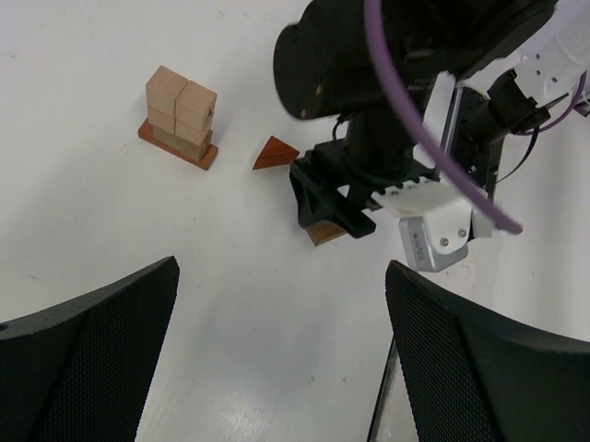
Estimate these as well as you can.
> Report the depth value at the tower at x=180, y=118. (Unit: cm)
36.3cm
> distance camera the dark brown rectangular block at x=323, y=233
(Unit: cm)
38.8cm
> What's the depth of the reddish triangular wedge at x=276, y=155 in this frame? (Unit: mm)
447mm
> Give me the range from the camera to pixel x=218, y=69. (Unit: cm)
49.7cm
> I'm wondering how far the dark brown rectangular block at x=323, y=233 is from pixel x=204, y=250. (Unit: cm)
13.5cm
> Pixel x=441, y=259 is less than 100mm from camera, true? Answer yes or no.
no
